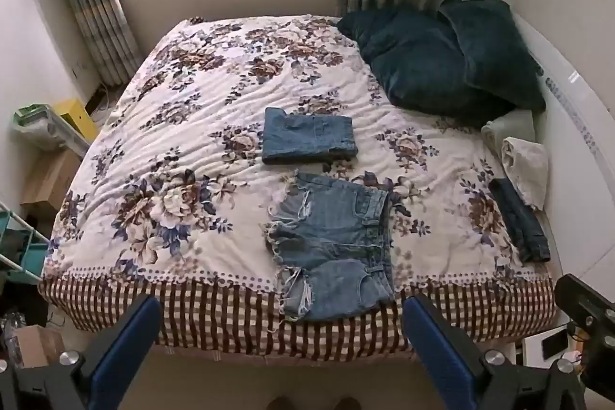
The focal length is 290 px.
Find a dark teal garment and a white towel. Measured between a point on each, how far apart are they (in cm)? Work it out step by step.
Dark teal garment: at (293, 138), depth ≈ 94.9 cm
White towel: at (523, 160), depth ≈ 77.0 cm
Gap in the image plane ≈ 83.1 cm
Depth gap = 94.9 − 77.0 = 17.9 cm
Distance = √(gap in the image plane² + depth gap²) = √(83.1² + 17.9²) = 85.0 cm
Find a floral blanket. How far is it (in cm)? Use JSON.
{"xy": [171, 196], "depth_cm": 89.3}
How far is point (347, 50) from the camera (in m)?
1.31
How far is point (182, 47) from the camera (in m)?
1.43
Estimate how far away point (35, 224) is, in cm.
142.8
